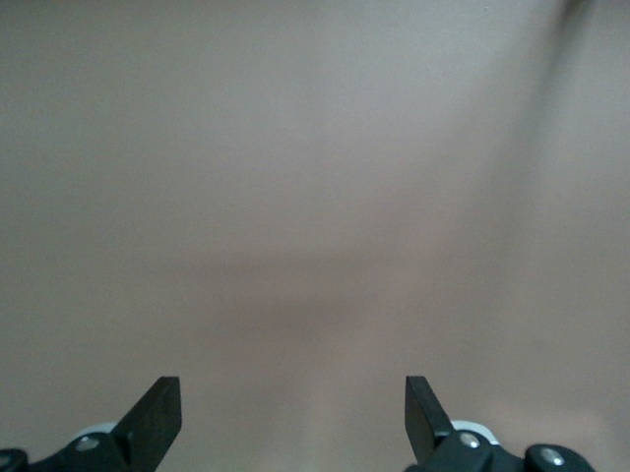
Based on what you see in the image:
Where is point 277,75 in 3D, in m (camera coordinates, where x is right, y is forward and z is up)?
(-0.063, 0.583, 0.253)

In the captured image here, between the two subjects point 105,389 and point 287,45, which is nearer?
point 287,45

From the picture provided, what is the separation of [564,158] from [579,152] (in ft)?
0.084

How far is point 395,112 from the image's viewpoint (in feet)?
1.967

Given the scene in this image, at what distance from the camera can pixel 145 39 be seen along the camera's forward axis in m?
0.566

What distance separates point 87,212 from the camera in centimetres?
61.1

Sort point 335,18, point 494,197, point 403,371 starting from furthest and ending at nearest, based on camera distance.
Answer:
point 403,371 → point 494,197 → point 335,18

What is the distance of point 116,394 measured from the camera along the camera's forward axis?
670 mm

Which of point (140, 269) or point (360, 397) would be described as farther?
point (360, 397)

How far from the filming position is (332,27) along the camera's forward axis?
572mm

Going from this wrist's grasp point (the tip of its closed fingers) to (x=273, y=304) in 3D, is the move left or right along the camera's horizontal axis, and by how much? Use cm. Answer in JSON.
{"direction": "left", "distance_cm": 6.6}

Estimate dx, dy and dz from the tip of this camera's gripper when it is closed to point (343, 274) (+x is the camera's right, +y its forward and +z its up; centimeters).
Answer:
(5.2, 48.1, 0.4)

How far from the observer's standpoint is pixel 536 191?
631 mm

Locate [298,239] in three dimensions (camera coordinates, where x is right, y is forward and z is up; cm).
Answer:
(-3.2, 63.2, 0.1)

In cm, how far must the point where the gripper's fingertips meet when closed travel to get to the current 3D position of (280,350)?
52.2

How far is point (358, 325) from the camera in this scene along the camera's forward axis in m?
0.663

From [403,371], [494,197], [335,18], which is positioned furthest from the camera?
[403,371]

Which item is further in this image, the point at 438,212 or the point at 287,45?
the point at 438,212

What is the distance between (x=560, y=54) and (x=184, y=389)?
0.835 meters

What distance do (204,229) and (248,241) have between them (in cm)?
7.4

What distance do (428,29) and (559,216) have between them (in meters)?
0.375

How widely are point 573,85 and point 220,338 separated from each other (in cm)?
71.2

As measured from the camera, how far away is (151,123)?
58.9cm

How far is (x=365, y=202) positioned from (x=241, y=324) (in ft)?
0.973

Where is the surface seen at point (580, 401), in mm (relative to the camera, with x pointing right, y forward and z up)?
(490, 707, -302)

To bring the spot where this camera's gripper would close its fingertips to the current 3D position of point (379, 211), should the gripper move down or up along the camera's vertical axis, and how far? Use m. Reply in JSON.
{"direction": "up", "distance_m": 0.109}

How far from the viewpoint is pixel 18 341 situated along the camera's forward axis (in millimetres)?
645
